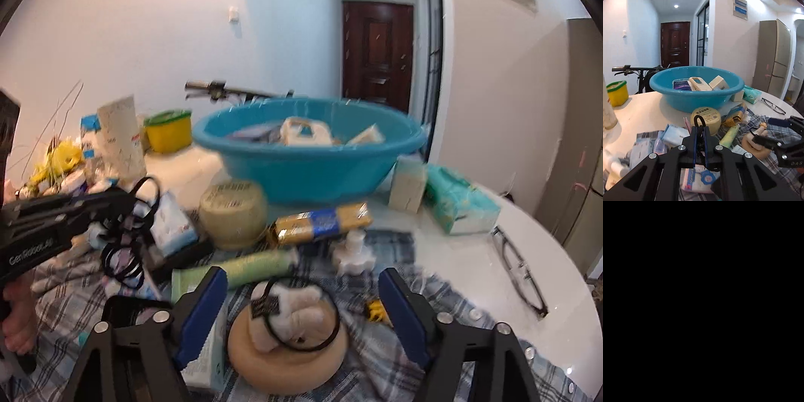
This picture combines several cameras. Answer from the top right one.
Operator: Figure out whether the cream box at pixel (719, 84) or the blue basin at pixel (684, 100) is nearer the camera.
Robot: The blue basin
Operator: What is the true 3D distance from point (747, 62) to the cream phone case at pixel (698, 84)?
Robot: About 1.659 m
Operator: Which is farther away in this picture, point (762, 41) or the cream phone case at pixel (698, 84)?
Robot: Point (762, 41)
Operator: Which of point (716, 140) or point (776, 123) is the shorter distance from the camera?
Robot: Point (716, 140)
Operator: depth of point (662, 90)
Robot: About 0.214 m
Operator: What's the z-distance of point (680, 53) from the camera?
Robot: About 3.548 m
Operator: Point (766, 54) vs point (747, 62): is the first one farther from the camera?
Robot: No
